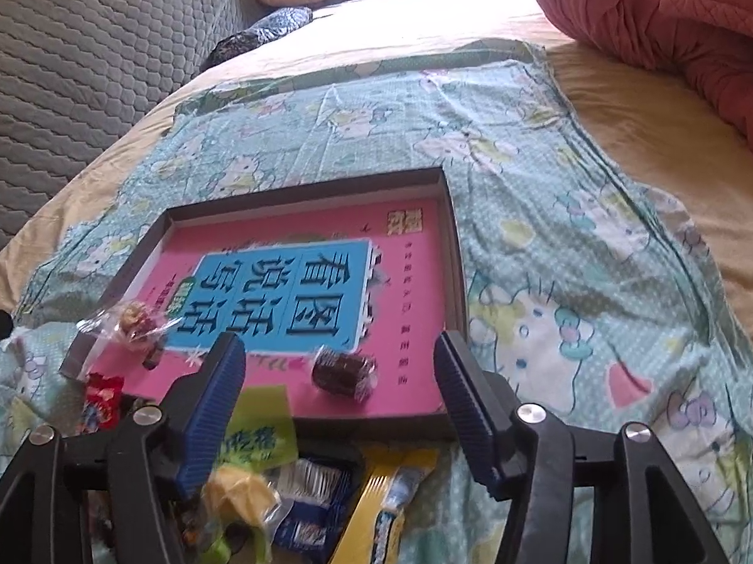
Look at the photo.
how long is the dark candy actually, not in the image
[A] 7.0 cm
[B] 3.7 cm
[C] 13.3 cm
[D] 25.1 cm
[B] 3.7 cm
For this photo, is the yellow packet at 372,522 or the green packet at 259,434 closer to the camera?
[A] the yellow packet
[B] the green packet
[A] the yellow packet
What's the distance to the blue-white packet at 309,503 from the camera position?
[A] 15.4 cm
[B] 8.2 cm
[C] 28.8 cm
[A] 15.4 cm
